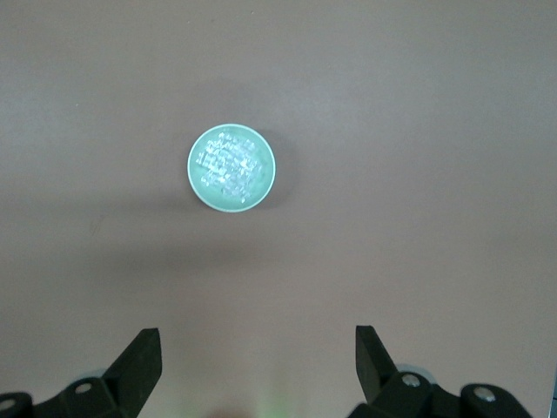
Please identify which of the point at (40, 104) and the point at (538, 253) is nearest the camera.
point at (40, 104)
In this picture, how far from the camera is the point at (542, 84)? Answer in inches.
22.3
Tell me the distance between the point at (542, 84) and the point at (246, 37). Answer in inches.
19.8
How long would a straight line from the point at (352, 238) to the point at (520, 131) be? Answer in inches.
13.6
